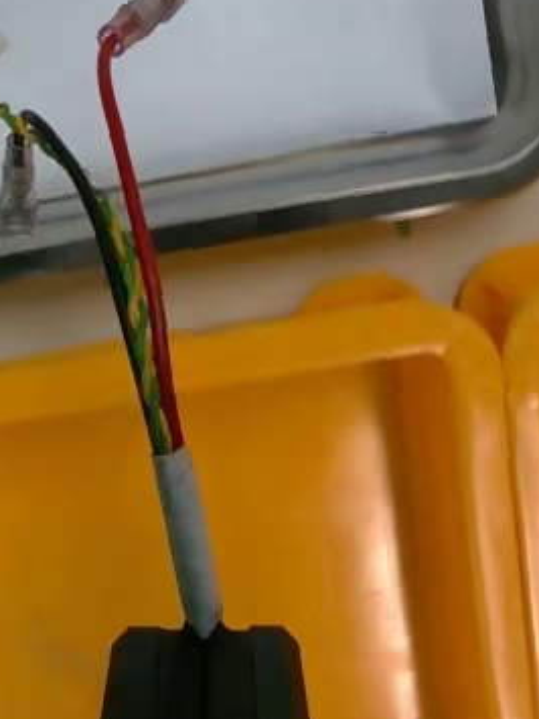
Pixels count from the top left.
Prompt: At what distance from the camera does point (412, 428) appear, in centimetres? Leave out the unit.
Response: 30.8

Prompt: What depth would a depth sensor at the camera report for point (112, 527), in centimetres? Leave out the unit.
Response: 32.4

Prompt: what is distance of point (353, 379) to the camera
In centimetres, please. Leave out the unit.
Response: 30.9

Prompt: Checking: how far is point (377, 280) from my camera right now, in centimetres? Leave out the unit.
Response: 29.1

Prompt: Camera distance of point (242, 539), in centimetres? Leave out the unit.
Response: 32.9

